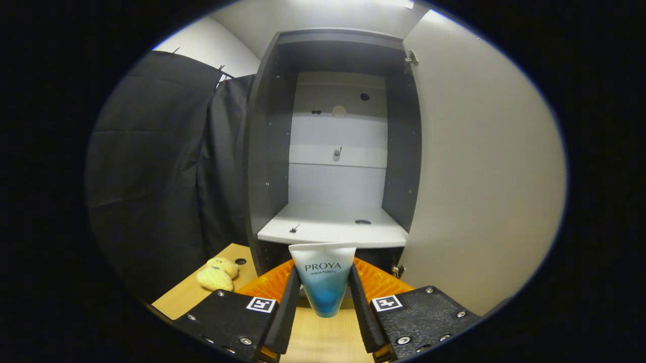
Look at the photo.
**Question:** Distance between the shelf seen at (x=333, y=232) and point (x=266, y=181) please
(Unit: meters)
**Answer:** 0.205

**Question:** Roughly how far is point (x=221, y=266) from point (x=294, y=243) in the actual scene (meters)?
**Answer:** 0.401

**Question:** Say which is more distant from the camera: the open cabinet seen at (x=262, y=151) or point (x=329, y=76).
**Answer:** point (x=329, y=76)

